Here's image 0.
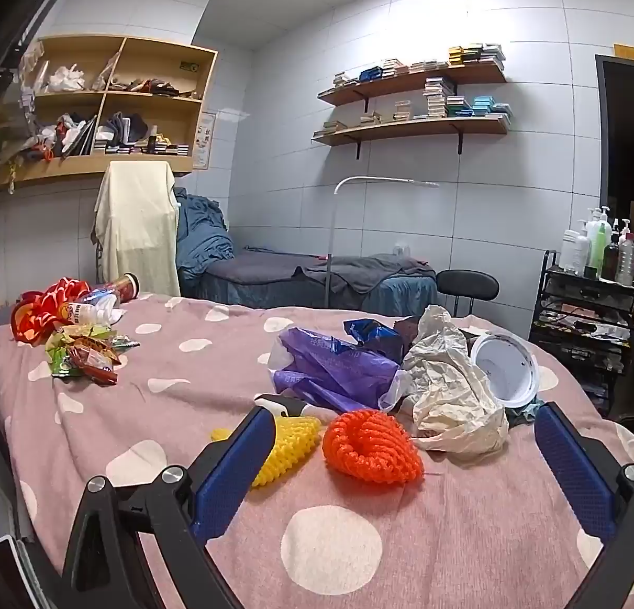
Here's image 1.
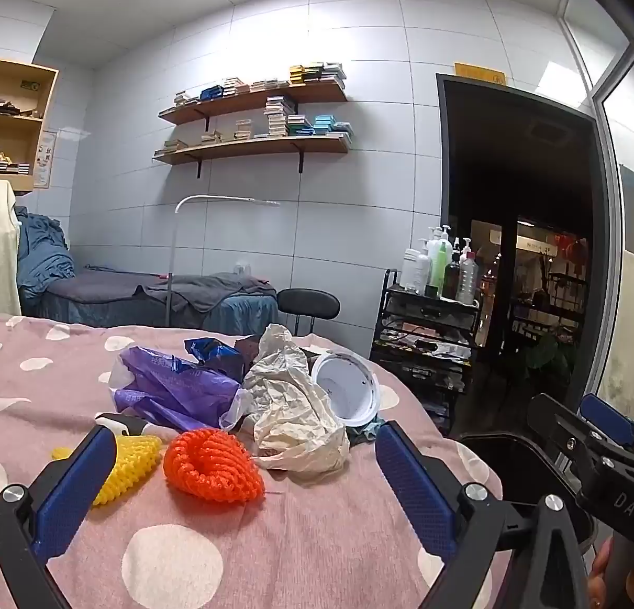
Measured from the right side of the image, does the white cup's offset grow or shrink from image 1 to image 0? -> Shrink
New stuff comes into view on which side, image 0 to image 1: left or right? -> Right
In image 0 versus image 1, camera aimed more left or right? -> Left
